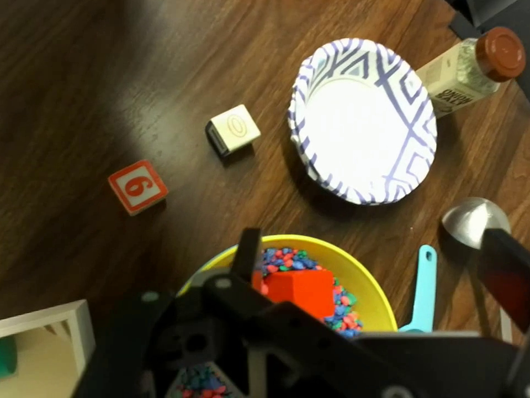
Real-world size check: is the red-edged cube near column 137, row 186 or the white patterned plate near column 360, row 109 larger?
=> the white patterned plate
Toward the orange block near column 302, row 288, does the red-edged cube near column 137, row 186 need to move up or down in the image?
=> down
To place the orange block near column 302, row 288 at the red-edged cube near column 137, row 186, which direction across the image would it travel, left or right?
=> left
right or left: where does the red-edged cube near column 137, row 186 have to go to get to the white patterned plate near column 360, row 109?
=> right
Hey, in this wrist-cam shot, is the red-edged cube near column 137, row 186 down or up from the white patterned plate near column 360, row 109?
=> down
